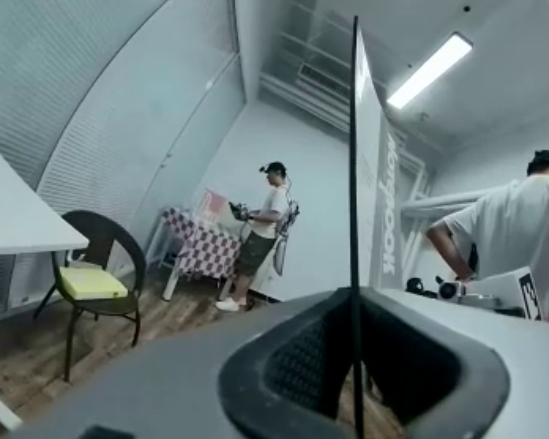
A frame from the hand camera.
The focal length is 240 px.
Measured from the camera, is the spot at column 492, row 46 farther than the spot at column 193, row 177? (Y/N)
N.
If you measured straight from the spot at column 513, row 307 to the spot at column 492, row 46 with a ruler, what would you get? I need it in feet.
8.6 feet.
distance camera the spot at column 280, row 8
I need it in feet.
6.5 feet.
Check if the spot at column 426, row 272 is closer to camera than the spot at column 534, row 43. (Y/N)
N.
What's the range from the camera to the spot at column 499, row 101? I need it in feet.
5.4 feet.
